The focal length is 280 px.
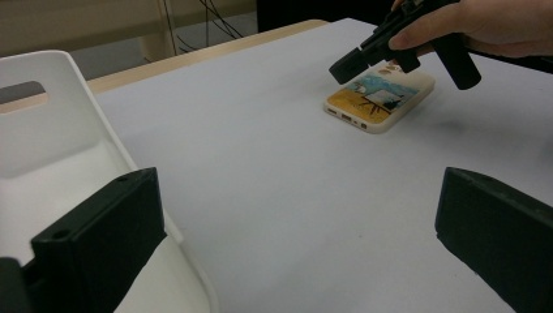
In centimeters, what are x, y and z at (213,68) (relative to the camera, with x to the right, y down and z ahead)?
(-9.6, -13.7, 43.5)

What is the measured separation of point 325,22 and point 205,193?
572 millimetres

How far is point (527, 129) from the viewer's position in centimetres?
32.7

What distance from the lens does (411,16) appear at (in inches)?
10.57

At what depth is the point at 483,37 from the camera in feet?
0.807

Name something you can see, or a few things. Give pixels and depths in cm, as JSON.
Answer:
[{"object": "power bank", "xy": [381, 101], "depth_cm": 34.1}, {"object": "long white bin", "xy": [59, 131], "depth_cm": 26.6}]

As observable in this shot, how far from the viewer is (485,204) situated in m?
0.076

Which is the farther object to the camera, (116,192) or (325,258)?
(325,258)

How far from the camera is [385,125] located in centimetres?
31.4

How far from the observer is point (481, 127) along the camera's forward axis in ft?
1.087

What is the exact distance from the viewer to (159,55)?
5.957ft

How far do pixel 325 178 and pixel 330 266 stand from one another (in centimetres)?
8.7

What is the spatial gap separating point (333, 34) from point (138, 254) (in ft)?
1.901

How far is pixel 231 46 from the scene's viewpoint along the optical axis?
1.828 feet

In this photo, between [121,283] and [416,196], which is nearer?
[121,283]

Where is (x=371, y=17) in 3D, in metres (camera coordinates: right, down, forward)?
(0.403, -0.590, 1.189)

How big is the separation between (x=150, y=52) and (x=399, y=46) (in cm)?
202.6

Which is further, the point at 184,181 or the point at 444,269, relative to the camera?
the point at 184,181
